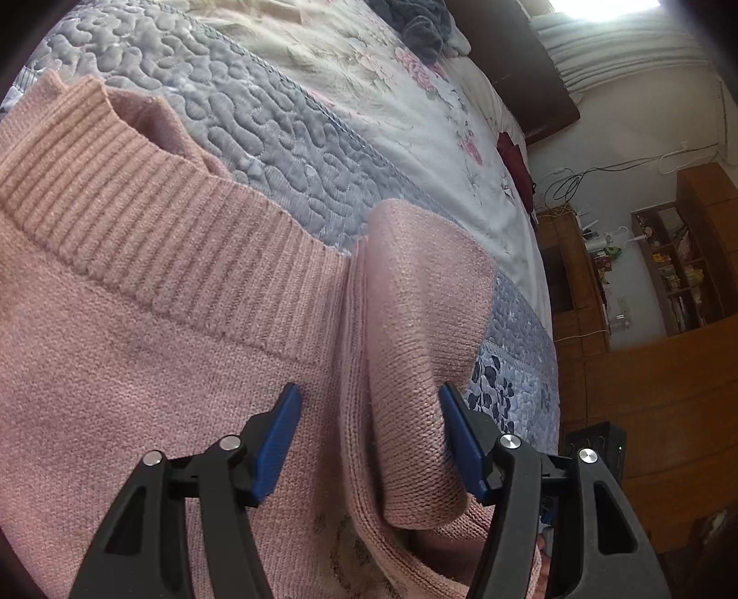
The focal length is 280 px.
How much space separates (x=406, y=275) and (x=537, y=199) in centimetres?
225.4

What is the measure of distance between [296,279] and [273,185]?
3.90 inches

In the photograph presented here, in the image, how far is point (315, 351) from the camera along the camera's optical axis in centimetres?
13.6

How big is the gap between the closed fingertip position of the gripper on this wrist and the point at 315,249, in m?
0.078

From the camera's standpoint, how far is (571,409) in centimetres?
126.1

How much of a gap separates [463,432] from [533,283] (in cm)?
71.4

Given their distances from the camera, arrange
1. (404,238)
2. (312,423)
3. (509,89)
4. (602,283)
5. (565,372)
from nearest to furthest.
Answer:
(312,423) → (404,238) → (509,89) → (565,372) → (602,283)

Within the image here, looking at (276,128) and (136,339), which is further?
(276,128)

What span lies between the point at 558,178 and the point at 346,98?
6.740 ft

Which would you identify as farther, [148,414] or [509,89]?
[509,89]

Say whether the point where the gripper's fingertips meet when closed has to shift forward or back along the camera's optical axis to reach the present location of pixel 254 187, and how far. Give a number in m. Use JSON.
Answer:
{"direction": "forward", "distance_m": 0.045}

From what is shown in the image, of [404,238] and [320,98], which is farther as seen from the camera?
[320,98]

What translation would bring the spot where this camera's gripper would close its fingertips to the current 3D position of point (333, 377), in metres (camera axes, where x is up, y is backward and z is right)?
(0.003, -0.008, -0.017)

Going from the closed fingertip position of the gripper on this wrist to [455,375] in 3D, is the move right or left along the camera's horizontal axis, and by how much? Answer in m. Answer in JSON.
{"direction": "right", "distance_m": 0.042}

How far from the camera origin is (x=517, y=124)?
1051 mm

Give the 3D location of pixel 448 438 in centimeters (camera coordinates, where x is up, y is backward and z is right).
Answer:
(-4.7, -9.6, 2.9)

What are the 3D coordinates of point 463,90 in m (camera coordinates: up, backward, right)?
(0.766, -0.705, 0.323)

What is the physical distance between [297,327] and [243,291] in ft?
0.102

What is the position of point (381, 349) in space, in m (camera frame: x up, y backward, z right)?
(-0.014, -0.113, 0.005)

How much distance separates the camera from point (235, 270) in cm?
11.9

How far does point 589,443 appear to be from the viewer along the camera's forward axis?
211 mm

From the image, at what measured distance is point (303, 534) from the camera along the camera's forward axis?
0.102 metres

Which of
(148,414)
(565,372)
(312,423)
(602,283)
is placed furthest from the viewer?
(602,283)

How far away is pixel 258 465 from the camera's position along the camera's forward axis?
0.228ft

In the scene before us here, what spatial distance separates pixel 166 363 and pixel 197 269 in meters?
0.043

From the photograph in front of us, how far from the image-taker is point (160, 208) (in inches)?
3.79

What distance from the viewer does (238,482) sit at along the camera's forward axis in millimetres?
61
